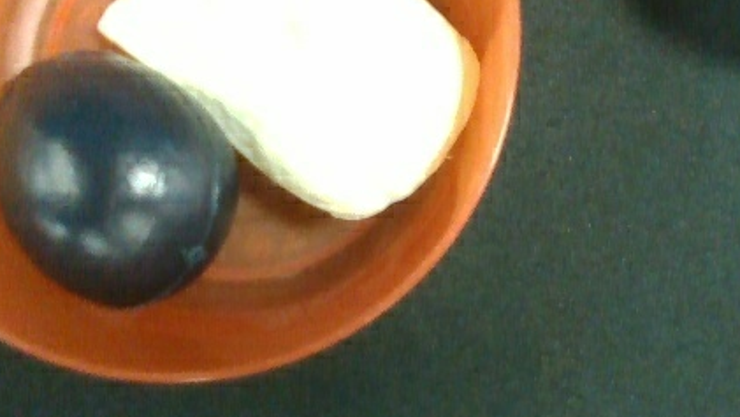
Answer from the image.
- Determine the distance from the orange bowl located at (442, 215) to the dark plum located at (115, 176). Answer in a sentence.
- Going straight from the orange bowl located at (442, 215) to the dark plum located at (115, 176) covers 6 centimeters.
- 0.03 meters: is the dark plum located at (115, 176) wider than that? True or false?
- True.
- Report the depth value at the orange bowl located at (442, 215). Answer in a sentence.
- Along the camera's viewing axis, the orange bowl located at (442, 215) is 19 centimeters out.
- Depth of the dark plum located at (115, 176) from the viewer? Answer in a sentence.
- The distance between the lens and the dark plum located at (115, 176) is 19 centimeters.
